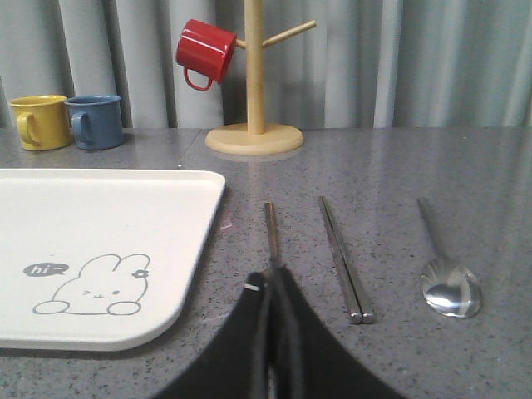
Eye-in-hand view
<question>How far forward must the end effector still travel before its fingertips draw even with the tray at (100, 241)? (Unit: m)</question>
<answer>0.203 m</answer>
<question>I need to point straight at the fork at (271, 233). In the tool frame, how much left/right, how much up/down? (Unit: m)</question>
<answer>0.002 m right, 0.087 m down</answer>
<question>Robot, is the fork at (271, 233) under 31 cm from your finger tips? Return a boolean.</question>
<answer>true</answer>
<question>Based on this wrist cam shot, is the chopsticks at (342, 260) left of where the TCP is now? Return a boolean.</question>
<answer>false</answer>
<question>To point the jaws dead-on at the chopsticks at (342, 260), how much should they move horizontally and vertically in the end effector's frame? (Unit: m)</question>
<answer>0.055 m right, 0.086 m down</answer>
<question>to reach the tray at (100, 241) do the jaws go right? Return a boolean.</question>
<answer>false</answer>
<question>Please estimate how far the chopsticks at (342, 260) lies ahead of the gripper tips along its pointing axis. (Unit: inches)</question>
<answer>6.7 in</answer>
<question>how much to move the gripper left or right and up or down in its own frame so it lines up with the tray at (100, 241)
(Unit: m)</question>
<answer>0.139 m left, 0.088 m down</answer>
